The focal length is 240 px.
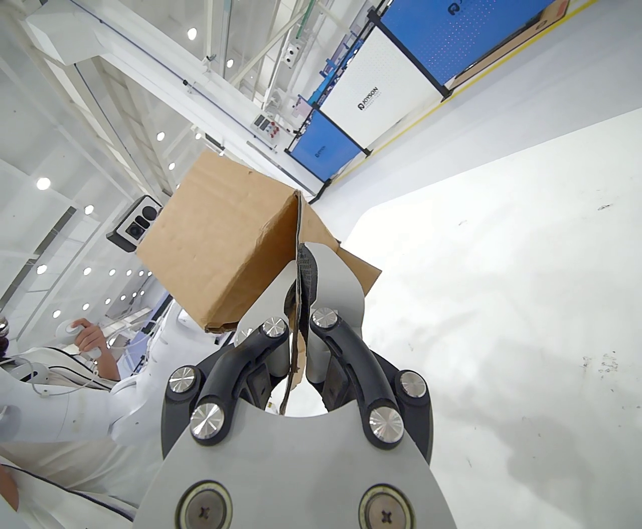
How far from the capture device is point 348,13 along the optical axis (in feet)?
11.81

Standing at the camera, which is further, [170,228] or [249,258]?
[170,228]

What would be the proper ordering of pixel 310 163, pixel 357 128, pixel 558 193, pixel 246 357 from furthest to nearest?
pixel 310 163
pixel 357 128
pixel 558 193
pixel 246 357

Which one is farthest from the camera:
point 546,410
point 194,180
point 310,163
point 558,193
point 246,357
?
point 310,163

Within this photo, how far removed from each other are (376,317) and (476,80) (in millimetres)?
2820

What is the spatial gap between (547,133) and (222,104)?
4.13 m

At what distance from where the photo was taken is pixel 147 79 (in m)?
3.12

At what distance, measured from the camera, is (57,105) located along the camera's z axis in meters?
3.04

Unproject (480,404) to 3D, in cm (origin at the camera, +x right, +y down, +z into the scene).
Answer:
(17.3, 13.8, 22.8)

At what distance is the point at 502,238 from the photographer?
1.010 ft

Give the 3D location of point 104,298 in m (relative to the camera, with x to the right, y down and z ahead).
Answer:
(-4.416, 0.742, 5.340)

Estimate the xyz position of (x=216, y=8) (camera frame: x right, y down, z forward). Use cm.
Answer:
(-139.4, -411.9, 358.0)

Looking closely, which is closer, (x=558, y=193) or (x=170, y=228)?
(x=170, y=228)

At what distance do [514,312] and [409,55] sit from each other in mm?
3145

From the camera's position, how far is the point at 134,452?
23.78 inches

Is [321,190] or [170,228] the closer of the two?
[170,228]

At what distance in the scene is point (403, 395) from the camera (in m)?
0.07

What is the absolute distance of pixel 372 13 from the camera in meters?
2.21

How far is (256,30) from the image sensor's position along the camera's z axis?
4341 mm

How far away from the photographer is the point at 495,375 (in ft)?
0.76

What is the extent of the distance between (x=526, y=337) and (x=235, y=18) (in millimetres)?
6137

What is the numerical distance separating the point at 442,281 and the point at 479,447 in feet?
0.69

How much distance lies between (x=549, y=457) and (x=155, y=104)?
18.575 ft
